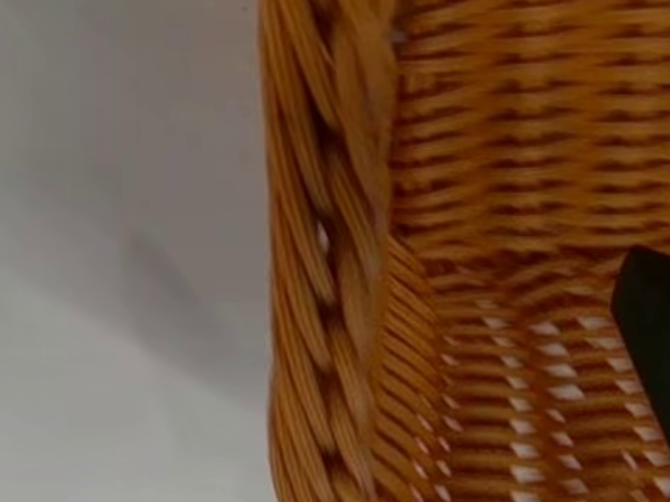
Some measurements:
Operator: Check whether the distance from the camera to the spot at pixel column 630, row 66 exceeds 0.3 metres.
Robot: Nope
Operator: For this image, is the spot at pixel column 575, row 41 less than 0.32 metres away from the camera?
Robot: Yep
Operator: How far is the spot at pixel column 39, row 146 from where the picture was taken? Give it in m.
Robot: Around 0.209 metres.
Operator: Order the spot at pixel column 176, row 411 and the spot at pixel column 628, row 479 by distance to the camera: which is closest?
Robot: Pretty sure it's the spot at pixel column 628, row 479.
